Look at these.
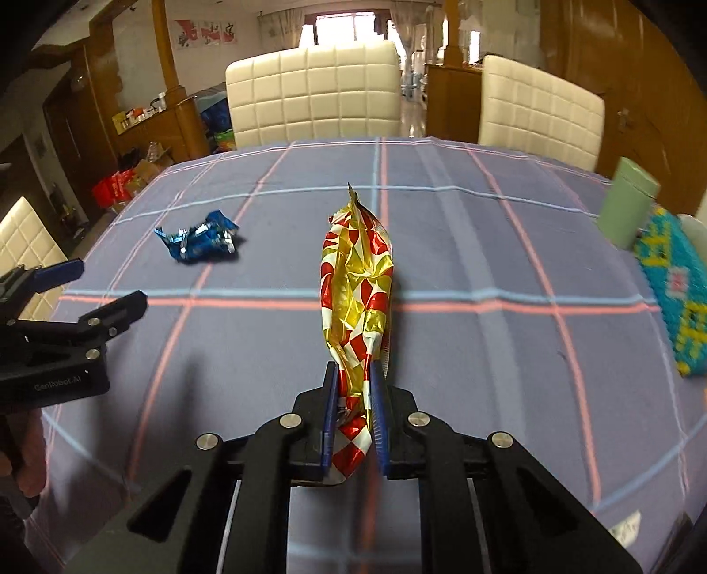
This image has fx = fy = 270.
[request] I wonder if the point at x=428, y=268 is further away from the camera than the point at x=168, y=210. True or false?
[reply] false
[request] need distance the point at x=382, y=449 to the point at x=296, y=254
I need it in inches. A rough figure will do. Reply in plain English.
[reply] Roughly 8 inches in a straight line.
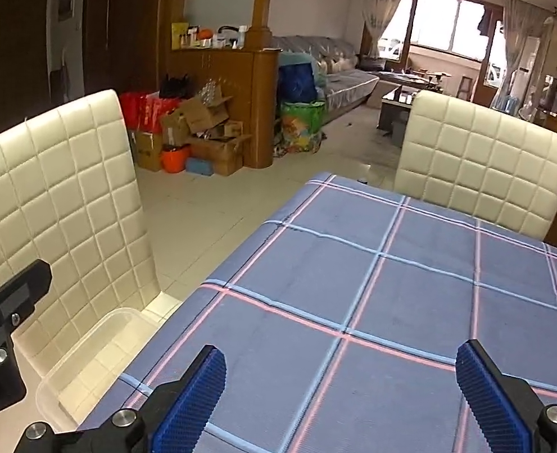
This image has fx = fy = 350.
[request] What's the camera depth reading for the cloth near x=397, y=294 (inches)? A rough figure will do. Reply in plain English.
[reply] Somewhere near 17 inches.
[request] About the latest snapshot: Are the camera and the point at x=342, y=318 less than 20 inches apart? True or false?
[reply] true
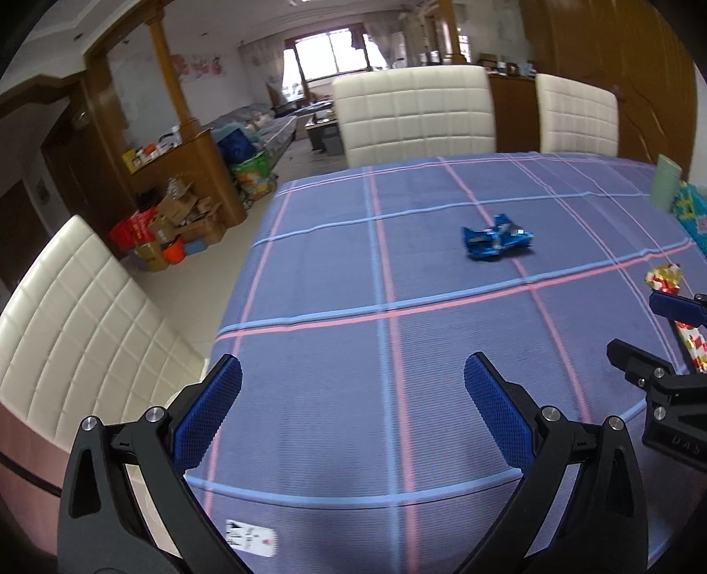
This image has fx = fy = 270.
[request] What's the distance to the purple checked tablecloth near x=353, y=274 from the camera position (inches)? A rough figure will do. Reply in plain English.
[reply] Roughly 12 inches from the viewpoint.
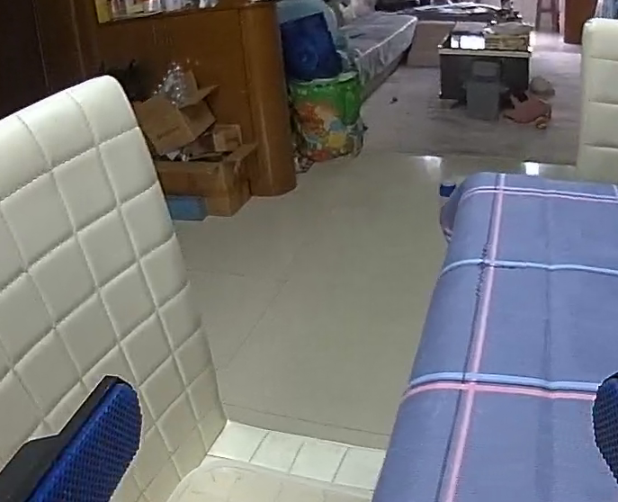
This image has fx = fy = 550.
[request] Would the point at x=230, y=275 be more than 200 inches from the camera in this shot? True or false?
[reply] false
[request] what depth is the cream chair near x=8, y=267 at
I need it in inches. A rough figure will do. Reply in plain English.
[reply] Looks like 17 inches.
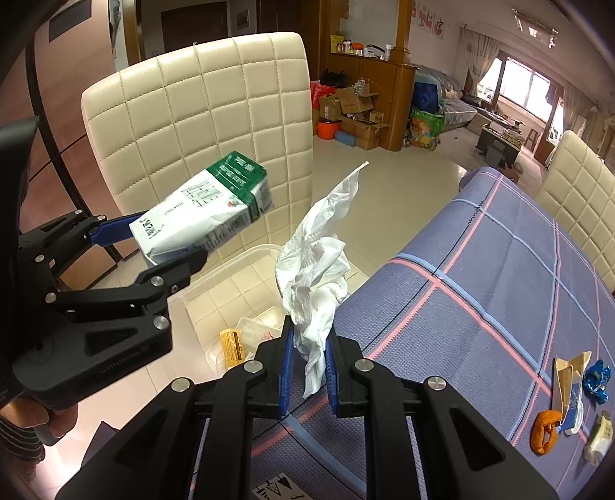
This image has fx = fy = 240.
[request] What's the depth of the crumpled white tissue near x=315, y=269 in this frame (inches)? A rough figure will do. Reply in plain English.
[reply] Looks like 4 inches.
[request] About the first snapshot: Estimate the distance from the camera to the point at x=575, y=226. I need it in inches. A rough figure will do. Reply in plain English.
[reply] The point at x=575, y=226 sits about 10 inches away.
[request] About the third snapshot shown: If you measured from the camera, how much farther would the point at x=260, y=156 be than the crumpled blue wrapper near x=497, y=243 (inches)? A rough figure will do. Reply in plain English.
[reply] 82 inches behind.
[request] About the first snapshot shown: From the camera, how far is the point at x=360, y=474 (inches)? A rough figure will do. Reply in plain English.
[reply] Approximately 5 inches.
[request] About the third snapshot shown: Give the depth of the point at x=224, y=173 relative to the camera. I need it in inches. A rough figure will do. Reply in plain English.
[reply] It's 78 inches away.
